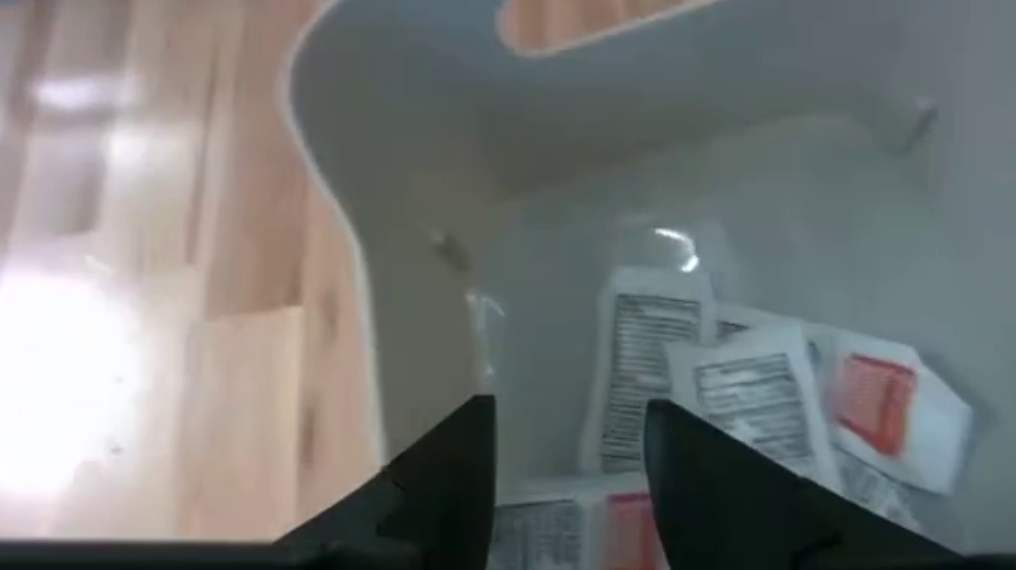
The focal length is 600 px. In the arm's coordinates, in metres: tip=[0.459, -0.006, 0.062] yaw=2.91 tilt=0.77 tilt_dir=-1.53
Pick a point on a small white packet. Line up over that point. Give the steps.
Small white packet: pixel (746, 385)
Spot straight below the gripper: (611, 468)
Gap right in the picture ~ 0.034 m
Gap up in the picture ~ 0.018 m
Picture right, in the arm's axes = (cos(yaw), sin(yaw)) = (cos(2.91), sin(2.91)) = (-0.973, 0.230)
Picture up, in the arm's axes = (-sin(yaw), cos(yaw)) = (-0.230, -0.973)
Move = gap right * picture right + gap up * picture up = 0.034 * (-0.973, 0.230) + 0.018 * (-0.230, -0.973) = (-0.037, -0.010) m
Goal = tip + move = (0.459, -0.006) + (-0.037, -0.010) = (0.422, -0.016) m
Distance to move = sqrt((-0.037)**2 + (-0.010)**2) = 0.038 m
Lined up before moving (within 0.02 m)? 0.038 >= 0.02, so no
